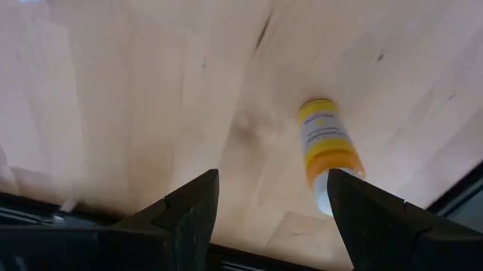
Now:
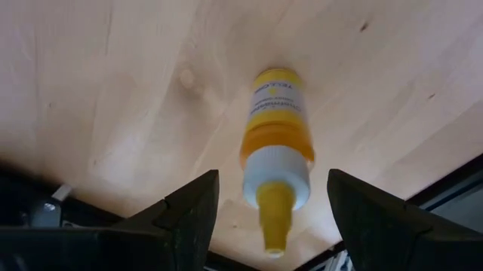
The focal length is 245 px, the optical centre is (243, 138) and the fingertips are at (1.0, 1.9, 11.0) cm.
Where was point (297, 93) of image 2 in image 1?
[337, 118]
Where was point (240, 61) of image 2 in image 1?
[284, 100]
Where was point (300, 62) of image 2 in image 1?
[332, 90]
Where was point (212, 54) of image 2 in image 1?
[261, 100]
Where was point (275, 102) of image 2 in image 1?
[324, 132]
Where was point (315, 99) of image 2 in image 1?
[350, 117]
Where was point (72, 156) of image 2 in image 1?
[155, 195]
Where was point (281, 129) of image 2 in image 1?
[334, 155]
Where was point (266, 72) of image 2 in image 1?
[307, 105]
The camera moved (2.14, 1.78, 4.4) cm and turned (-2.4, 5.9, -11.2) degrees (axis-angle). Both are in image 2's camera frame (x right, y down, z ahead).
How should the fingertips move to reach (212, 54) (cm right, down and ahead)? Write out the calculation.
Match in image 1: (261, 100)
Lens distortion: small
With the camera's turn undone = (261, 100) rotated by (2.4, -5.9, 11.2) degrees = (244, 91)
Parallax in y = 91 − 54 = 37 px
Pixels from centre = 91 − 138 = -47 px
Depth = (focal length × move down − pixels from centre × move ahead) / parallax = (245 × 1.78 − (-47) × 4.4) / 37 = (436.1 − (-206.8)) / 37 = 642.9 / 37 = 17.4 cm
Right of the camera = (x − centre x) × depth / focal length = (212 − 243) × 17.4 / 245 = -2.2 cm
Down from the camera = (y − centre y) × depth / focal length = (54 − 138) × 17.4 / 245 = -6.0 cm
Offset = (right, down, depth) − fingertips = (-2.2, -6.0, 17.4) − (1.0, 1.9, 11.0) = (-3.2, -7.9, 6.4) cm
Is that point where the fingertips would close? no
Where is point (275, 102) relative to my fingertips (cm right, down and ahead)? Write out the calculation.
Match in image 1: (324, 132)
Lens distortion: small
With the camera's turn undone = (324, 132) rotated by (2.4, -5.9, 11.2) degrees = (298, 135)
Parallax in y = 135 − 102 = 33 px
Pixels from centre = 135 − 138 = -3 px
Depth = (focal length × move down − pixels from centre × move ahead) / parallax = (245 × 1.78 − (-3) × 4.4) / 33 = (436.1 − (-13.2)) / 33 = 449.3 / 33 = 13.6 cm
Right of the camera = (x − centre x) × depth / focal length = (275 − 243) × 13.6 / 245 = 1.8 cm
Down from the camera = (y − centre y) × depth / focal length = (102 − 138) × 13.6 / 245 = -2.0 cm
Offset = (right, down, depth) − fingertips = (1.8, -2.0, 13.6) − (1.0, 1.9, 11.0) = (0.8, -3.9, 2.6) cm
Is that point where the fingertips would close? no
